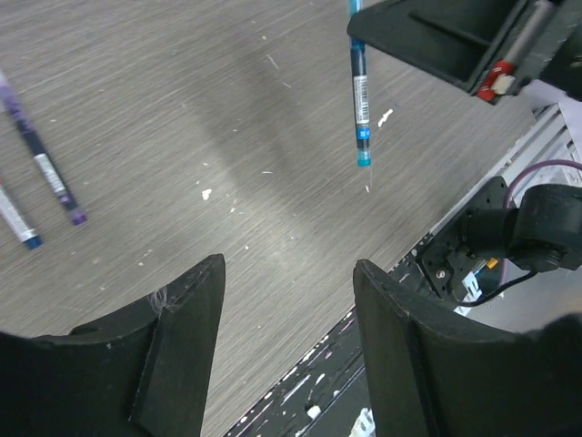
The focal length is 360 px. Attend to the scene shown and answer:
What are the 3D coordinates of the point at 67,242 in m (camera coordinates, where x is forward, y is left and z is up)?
(0.276, 0.175, -0.018)

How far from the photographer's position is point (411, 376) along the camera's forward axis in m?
0.069

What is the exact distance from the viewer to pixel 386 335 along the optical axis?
0.088 m

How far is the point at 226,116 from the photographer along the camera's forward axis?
33.8 cm

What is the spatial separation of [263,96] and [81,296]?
242mm

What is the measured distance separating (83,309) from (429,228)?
38.6 centimetres

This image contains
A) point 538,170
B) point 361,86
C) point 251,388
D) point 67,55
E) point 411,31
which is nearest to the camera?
point 411,31

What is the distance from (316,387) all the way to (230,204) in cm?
20.9

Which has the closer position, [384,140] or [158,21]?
[158,21]

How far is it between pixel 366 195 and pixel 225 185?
164 millimetres

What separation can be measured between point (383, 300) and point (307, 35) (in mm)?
361

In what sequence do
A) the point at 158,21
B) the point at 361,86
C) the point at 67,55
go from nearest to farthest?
the point at 361,86
the point at 67,55
the point at 158,21

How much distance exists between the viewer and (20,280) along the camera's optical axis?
262 mm

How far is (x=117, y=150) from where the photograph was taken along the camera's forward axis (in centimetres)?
29.5

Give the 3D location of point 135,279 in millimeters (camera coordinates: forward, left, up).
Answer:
(297, 131, -50)

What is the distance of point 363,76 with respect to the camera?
22.3cm

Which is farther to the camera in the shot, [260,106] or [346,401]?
[346,401]

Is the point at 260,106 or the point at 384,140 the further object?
the point at 384,140

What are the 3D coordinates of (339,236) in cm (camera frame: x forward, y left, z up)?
(39.0, -5.3, -1.7)

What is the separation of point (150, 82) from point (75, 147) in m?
0.084

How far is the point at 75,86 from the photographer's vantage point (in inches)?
11.11

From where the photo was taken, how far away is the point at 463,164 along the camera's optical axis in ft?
1.591

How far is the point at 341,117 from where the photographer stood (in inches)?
15.61
